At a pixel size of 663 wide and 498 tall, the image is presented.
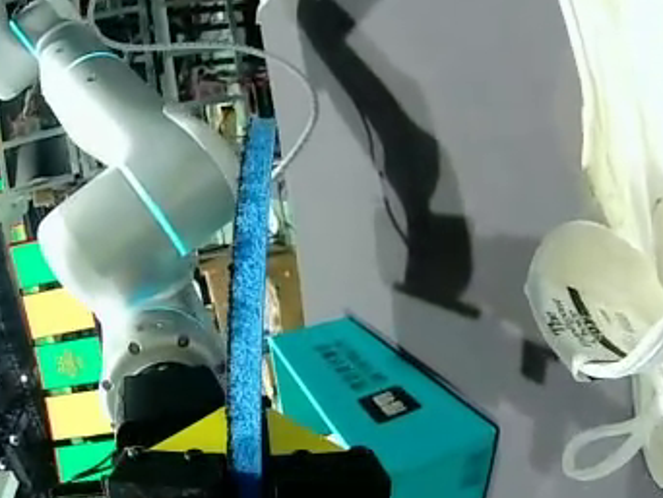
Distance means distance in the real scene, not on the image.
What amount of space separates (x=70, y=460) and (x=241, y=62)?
7.335 metres

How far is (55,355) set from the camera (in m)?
5.740

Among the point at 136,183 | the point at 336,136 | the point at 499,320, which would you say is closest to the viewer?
the point at 136,183

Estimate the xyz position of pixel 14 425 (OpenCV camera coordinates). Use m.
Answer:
(-5.274, 3.062, 4.977)

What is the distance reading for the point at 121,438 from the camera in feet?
0.527

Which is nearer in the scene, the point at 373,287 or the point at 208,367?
the point at 208,367

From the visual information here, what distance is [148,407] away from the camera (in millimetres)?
184

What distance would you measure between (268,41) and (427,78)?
1.733 feet

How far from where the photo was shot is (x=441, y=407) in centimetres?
40.8

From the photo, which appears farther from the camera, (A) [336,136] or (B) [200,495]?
(A) [336,136]

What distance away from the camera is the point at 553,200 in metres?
0.271

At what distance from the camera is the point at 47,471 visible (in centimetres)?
539.8

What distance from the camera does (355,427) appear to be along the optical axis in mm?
395

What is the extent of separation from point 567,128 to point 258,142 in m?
0.242

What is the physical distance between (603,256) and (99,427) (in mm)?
7912

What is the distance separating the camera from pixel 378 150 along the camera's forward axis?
49.3 cm

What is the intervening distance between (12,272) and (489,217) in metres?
7.452

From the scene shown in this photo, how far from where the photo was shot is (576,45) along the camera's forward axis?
0.139 meters

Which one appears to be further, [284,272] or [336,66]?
[284,272]

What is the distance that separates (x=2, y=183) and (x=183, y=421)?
2.167m

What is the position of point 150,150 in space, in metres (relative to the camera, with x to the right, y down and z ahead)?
(-0.138, -0.078, 0.291)

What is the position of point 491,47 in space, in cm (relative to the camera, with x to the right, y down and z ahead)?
(13.4, -15.9, 28.4)

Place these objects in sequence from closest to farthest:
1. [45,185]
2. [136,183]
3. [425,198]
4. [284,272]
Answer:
[136,183] → [425,198] → [45,185] → [284,272]
